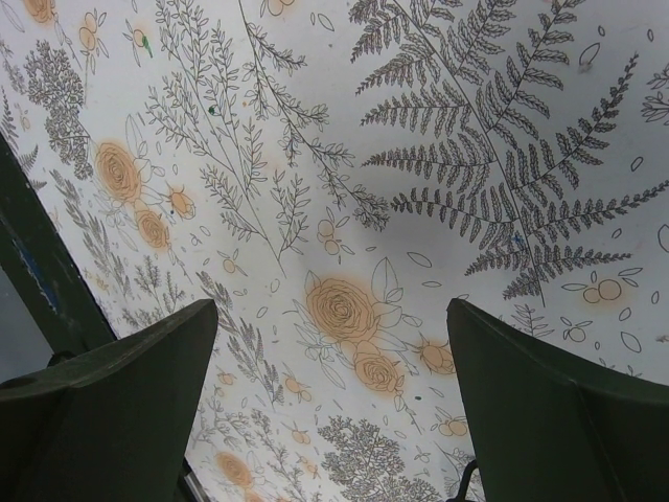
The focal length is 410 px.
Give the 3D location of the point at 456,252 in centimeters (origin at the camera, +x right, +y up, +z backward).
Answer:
(5.4, 0.1, -18.2)

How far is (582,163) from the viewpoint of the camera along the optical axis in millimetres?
147

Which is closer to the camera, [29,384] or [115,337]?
[29,384]

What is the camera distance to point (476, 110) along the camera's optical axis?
0.16m

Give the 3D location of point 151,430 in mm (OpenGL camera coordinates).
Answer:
(-43, -41, -96)

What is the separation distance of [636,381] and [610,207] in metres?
0.09

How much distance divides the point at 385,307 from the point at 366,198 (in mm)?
59

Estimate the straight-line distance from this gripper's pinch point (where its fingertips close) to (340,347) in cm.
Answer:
9.5

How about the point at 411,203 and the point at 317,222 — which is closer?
the point at 411,203

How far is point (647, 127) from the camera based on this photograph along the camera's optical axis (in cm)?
13.4

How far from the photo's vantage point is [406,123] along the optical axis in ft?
0.56

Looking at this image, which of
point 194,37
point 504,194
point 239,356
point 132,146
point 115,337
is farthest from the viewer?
point 115,337

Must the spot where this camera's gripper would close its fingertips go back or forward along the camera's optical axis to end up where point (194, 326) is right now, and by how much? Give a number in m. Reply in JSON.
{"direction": "back", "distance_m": 0.025}

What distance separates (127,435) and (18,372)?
0.56 meters

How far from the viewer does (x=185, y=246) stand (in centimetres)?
26.4

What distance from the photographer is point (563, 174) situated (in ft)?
0.49

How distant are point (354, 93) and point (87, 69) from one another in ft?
0.57

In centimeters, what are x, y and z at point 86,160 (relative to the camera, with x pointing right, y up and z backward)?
(-16.8, 6.4, -27.5)

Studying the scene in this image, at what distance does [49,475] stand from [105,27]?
0.24 metres

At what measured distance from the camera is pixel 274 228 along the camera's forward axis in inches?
8.83

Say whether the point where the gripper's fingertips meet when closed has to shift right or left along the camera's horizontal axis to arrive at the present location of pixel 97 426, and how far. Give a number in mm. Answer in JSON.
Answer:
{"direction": "left", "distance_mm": 42}

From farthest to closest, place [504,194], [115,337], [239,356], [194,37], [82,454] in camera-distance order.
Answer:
1. [115,337]
2. [239,356]
3. [194,37]
4. [504,194]
5. [82,454]

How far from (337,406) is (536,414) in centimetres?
19.2

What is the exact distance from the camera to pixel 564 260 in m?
0.16

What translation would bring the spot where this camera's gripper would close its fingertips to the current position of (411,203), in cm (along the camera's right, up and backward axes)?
(3.5, 4.2, -3.3)

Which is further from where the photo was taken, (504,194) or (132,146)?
(132,146)

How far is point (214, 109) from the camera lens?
0.21m
